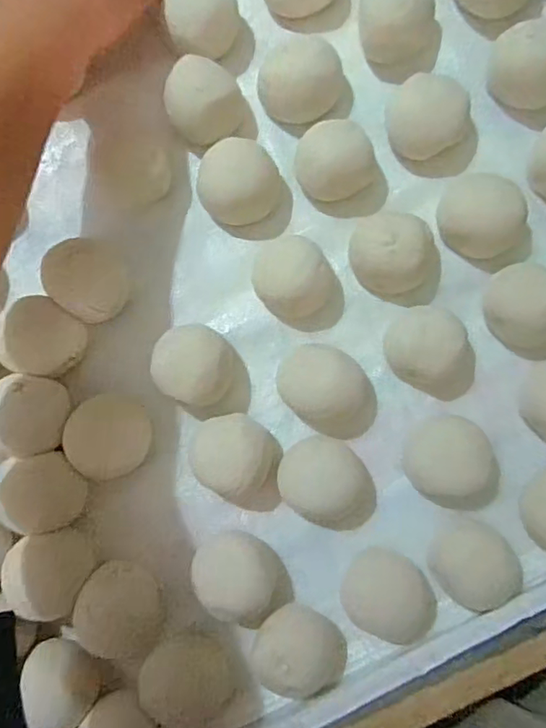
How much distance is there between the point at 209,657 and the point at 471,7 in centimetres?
49.4

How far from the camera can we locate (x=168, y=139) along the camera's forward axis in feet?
1.251

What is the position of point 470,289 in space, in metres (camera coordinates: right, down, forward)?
(0.140, -0.053, 0.391)

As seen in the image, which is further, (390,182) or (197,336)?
(390,182)

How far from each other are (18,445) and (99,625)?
130 millimetres

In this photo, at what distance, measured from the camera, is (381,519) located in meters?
0.386

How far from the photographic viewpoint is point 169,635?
36.8cm

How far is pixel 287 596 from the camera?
38.1 cm

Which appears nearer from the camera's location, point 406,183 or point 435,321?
point 435,321

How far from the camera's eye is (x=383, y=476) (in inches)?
15.38

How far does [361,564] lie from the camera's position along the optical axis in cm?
36.6

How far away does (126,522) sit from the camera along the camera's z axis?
379mm

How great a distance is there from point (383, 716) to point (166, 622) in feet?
0.487

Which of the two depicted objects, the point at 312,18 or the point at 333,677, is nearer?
the point at 333,677

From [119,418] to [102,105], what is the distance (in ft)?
0.729

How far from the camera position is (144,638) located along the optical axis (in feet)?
1.199

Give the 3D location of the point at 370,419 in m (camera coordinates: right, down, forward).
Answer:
(0.069, 0.039, 0.387)

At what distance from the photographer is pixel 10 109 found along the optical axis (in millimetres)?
269

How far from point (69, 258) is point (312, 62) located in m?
0.210

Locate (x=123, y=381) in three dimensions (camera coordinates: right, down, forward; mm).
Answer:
(-103, 12, 380)

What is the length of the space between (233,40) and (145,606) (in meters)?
0.400
